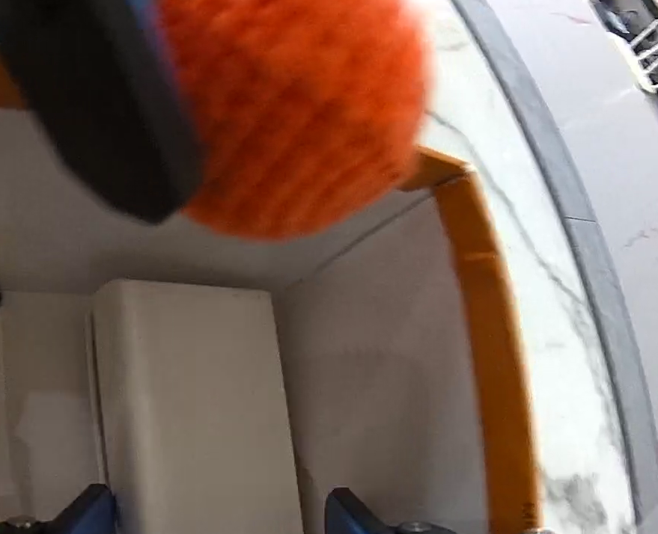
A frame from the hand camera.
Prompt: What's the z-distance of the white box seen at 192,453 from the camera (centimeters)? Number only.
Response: 14.7

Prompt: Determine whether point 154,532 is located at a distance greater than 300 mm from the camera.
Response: nope

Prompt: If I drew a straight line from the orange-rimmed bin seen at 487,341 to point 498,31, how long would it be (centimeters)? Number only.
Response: 183.9

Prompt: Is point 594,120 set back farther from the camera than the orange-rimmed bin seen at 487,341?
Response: yep

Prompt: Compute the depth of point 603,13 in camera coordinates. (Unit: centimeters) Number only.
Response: 153.2

